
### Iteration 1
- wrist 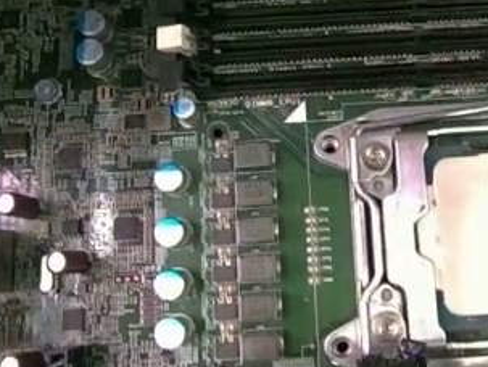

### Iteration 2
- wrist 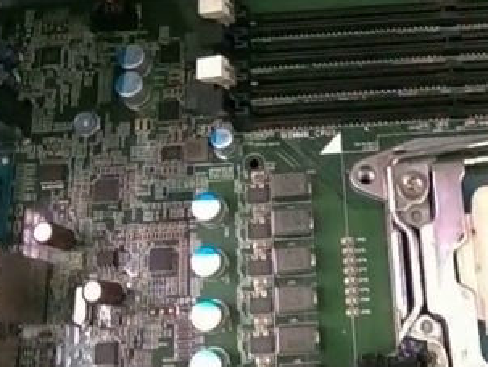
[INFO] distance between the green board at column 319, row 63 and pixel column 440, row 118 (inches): 1.6
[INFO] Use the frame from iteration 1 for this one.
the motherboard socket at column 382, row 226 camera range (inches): 6.9
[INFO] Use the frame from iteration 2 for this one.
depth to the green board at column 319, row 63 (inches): 7.6
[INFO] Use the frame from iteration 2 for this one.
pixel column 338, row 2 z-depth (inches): 7.8
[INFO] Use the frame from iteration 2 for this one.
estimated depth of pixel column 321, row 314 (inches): 7.0
